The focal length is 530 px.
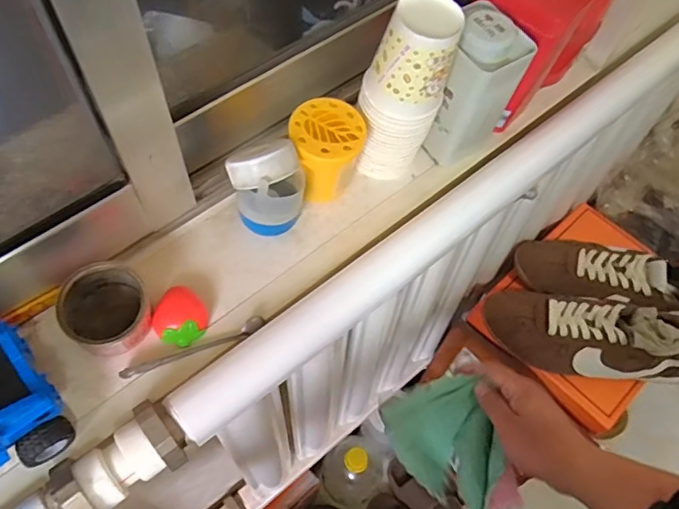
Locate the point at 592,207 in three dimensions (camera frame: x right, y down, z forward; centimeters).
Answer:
(40.9, -7.6, 89.4)

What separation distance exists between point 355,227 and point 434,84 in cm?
14.9

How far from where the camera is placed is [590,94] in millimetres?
629

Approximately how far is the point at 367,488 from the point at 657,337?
748 millimetres

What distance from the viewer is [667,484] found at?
1.358 feet

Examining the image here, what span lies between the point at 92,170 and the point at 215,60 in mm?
197

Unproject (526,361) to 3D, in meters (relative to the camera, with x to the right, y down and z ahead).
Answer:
(0.248, 0.143, 0.726)

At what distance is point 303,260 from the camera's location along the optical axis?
0.482 metres

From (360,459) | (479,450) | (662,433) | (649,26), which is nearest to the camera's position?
(479,450)

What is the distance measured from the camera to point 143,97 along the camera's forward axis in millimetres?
355

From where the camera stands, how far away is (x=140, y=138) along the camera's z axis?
1.241ft

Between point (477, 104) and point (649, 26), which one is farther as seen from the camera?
point (649, 26)

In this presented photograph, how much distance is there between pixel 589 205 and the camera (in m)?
0.895

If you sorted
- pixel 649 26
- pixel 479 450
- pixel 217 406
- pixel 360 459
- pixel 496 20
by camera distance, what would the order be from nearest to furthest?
pixel 217 406
pixel 496 20
pixel 479 450
pixel 649 26
pixel 360 459

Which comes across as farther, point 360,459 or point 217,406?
point 360,459

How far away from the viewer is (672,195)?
94.4cm

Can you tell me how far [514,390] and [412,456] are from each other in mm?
133

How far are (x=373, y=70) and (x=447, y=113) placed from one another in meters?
0.092

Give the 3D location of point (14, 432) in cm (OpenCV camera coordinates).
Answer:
(-20.9, 11.5, 33.2)

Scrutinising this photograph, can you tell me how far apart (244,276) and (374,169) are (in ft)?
0.533

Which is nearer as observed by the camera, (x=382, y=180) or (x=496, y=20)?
(x=496, y=20)

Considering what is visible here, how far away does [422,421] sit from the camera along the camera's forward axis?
1.843 feet

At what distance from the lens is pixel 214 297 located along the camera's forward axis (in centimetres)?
45.4
